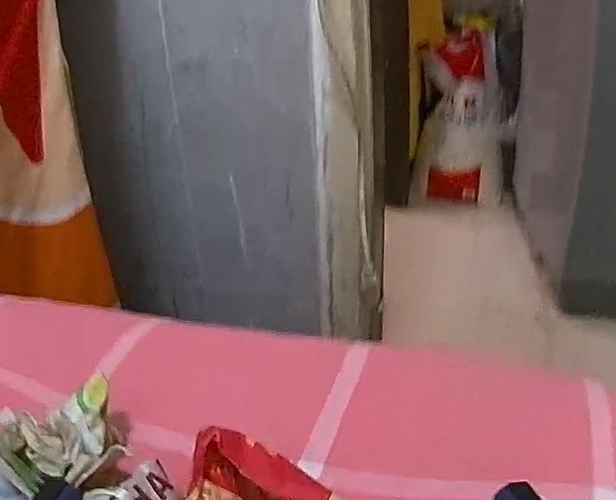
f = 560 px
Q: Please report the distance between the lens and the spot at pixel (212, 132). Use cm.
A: 58.1 cm
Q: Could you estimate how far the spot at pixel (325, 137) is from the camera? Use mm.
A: 567 mm
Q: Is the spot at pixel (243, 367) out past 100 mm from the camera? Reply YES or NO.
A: YES
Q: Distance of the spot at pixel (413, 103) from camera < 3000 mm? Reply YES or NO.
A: YES
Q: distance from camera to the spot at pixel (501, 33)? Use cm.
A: 128.0 cm
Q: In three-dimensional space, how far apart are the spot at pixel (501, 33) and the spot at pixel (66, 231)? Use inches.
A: 47.6 in
